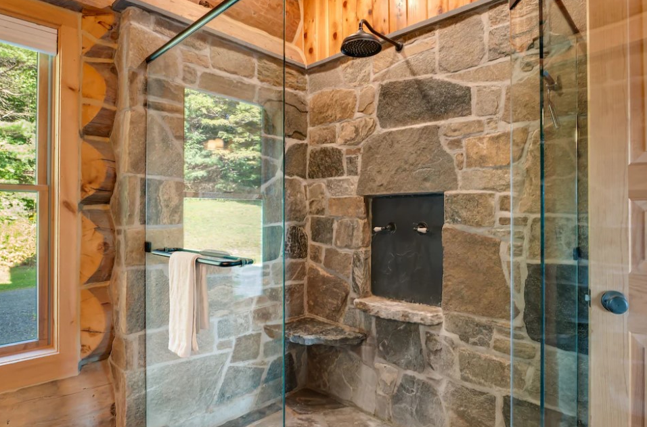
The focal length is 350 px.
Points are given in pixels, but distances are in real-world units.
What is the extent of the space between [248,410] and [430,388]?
1.06 m

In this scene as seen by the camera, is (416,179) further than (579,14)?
Yes

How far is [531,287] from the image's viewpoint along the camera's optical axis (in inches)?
37.6

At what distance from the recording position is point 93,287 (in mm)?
1791

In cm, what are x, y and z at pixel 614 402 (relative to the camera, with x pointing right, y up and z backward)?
(76, -50, -87)

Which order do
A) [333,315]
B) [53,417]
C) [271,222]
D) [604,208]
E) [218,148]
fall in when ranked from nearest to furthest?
[604,208] → [271,222] → [218,148] → [53,417] → [333,315]

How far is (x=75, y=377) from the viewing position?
68.3 inches

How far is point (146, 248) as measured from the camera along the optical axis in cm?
178

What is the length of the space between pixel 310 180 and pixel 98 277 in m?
1.33

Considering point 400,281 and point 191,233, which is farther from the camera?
point 400,281

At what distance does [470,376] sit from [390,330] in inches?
18.8

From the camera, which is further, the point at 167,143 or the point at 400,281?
the point at 400,281

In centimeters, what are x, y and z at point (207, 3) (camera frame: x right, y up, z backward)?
(-68, 124, -210)

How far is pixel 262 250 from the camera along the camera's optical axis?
46.0 inches

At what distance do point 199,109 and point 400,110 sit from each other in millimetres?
1107

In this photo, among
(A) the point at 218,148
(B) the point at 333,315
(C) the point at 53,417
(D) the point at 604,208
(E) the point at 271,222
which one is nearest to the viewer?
(D) the point at 604,208

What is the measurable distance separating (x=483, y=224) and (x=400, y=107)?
2.70 feet

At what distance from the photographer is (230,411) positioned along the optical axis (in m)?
1.32

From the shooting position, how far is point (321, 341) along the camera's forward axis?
203cm

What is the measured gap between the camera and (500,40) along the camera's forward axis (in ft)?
5.24

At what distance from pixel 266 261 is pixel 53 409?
1348 mm

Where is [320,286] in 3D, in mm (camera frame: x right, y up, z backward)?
(-14, -488, -2337)

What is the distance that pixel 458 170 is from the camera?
1.76m
